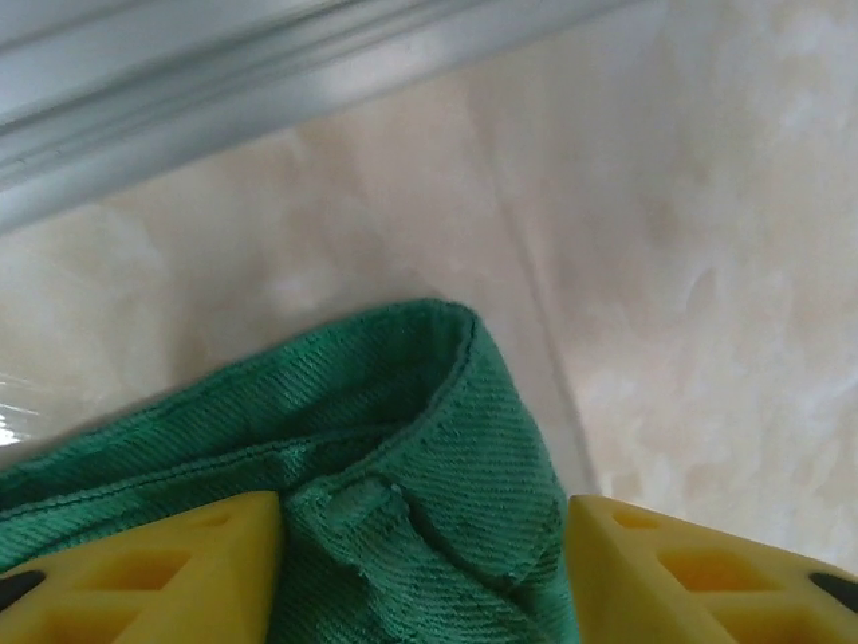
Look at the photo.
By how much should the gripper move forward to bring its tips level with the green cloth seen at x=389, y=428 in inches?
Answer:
0.4 inches.
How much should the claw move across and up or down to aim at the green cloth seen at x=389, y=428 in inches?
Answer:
0.3 inches to the left / 0.5 inches up.
